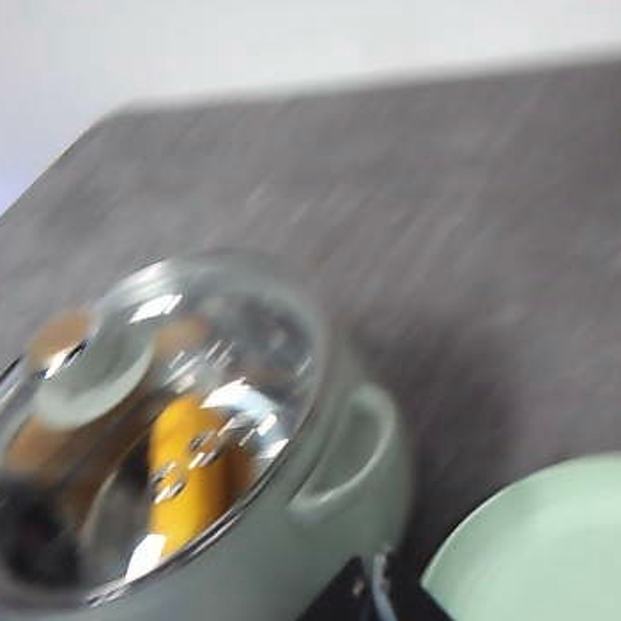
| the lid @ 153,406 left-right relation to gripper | left |
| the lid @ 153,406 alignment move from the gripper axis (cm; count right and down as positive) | (-14.6, 11.0) |
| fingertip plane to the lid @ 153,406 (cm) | 38.4 |
